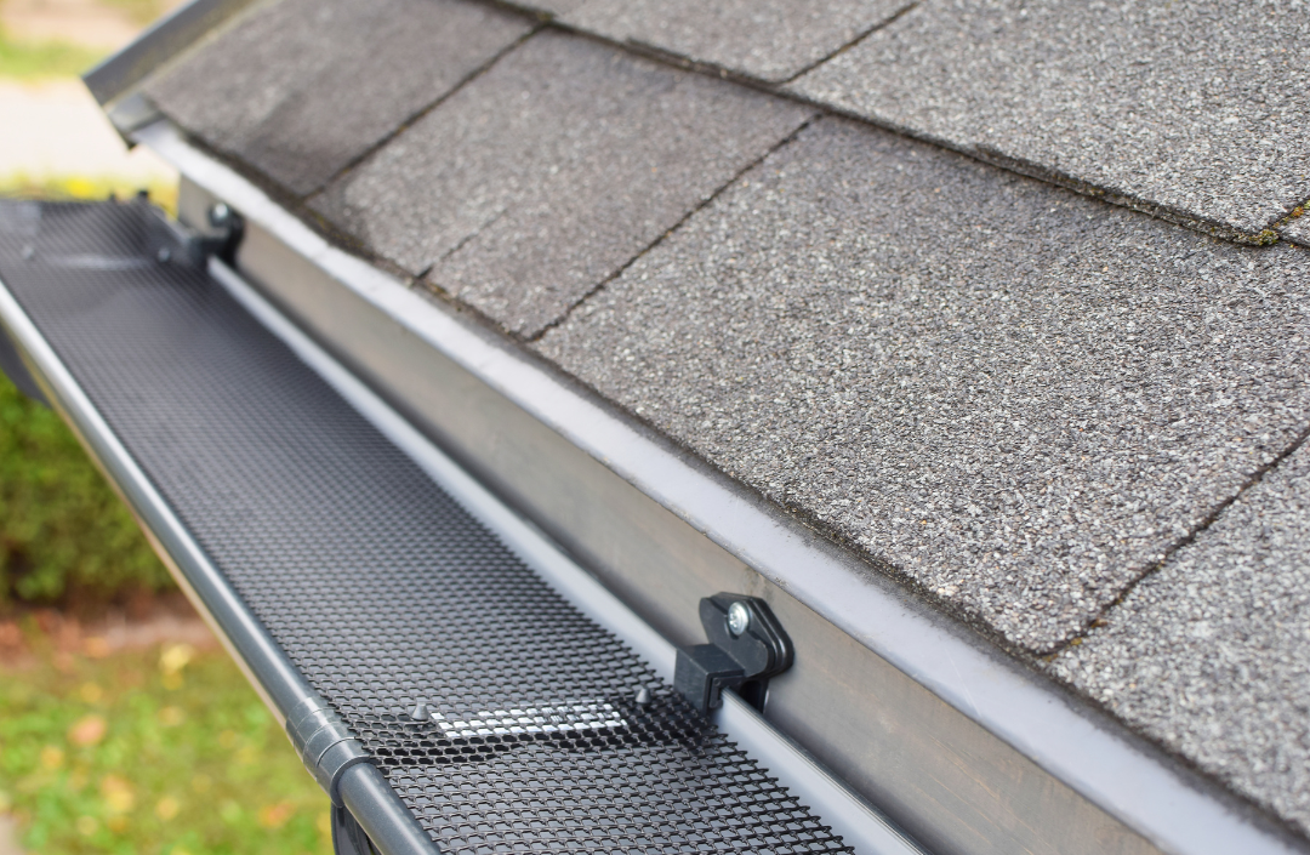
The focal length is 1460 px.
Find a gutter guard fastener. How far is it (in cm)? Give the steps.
Position in the image: (733, 653)
Endpoints: (690, 704), (769, 609)
Apparent size = sqrt((769 - 690)^2 + (704 - 609)^2) = 124 px
Real size: about 4.2 cm
Distance from the camera = focal length * real size / apparent size = 1460 * 4.2 / 124 = 49.5 cm
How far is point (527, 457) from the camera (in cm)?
60.4
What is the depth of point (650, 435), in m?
0.510
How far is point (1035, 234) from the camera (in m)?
0.506
